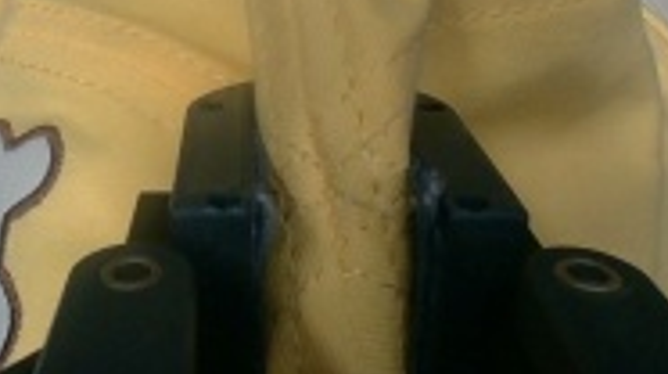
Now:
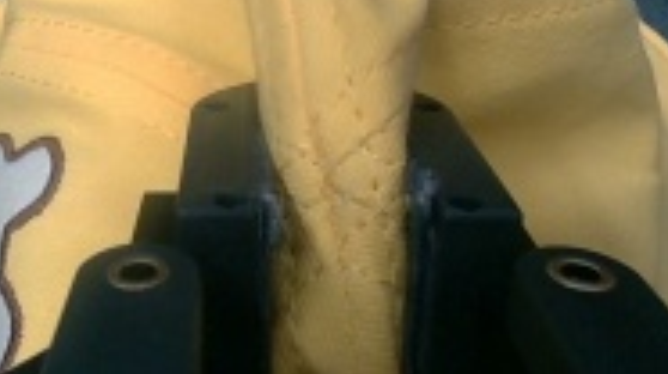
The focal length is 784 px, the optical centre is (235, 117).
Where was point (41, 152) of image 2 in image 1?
moved
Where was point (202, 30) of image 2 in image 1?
moved
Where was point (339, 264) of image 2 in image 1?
moved
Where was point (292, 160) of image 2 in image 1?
moved
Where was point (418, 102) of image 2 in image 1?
moved
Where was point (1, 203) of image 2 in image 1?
moved
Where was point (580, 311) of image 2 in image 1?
on the gripper
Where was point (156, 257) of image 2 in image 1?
on the gripper
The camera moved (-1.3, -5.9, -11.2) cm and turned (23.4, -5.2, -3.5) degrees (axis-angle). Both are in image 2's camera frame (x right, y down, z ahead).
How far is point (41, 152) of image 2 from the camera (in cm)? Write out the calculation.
Match in image 1: it moved, so can't triangulate
Depth ≈ 12.2 cm
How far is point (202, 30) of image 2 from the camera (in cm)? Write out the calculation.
Match in image 1: it moved, so can't triangulate
Depth ≈ 12.0 cm
